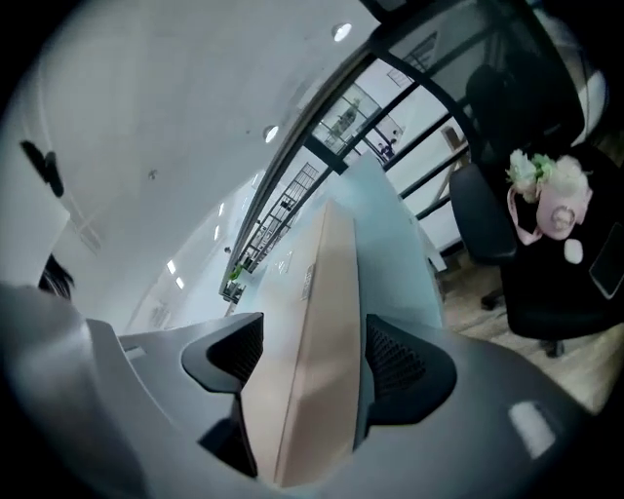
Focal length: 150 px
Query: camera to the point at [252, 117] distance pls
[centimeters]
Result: about 321.6 centimeters
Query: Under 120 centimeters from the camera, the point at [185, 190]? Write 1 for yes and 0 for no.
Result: 0
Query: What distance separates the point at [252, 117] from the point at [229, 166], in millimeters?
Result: about 1557 millimeters
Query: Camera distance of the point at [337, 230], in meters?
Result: about 0.194 meters
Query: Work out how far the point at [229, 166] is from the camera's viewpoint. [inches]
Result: about 136.5 inches
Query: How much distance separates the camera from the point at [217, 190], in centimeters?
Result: about 327.6 centimeters
